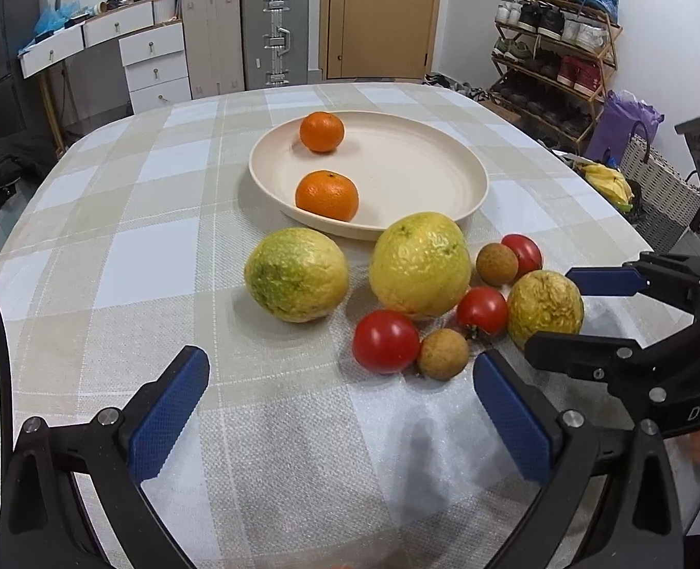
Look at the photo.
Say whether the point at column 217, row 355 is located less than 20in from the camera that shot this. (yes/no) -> Yes
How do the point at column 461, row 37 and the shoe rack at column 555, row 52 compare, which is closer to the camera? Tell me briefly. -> Should be the shoe rack at column 555, row 52.
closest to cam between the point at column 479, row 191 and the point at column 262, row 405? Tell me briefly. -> Going with the point at column 262, row 405.
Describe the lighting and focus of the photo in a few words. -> Evenly lit indoors, mostly sharp
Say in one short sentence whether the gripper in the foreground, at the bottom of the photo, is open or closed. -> The gripper is open, with its blue-padded jaws spread apart.
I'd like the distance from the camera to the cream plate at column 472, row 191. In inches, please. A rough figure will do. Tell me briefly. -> Depth: 11in.
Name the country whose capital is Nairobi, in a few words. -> Kenya
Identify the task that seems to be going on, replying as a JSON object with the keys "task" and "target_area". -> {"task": "sorting or moving fruit with grippers", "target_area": "plate on the table"}
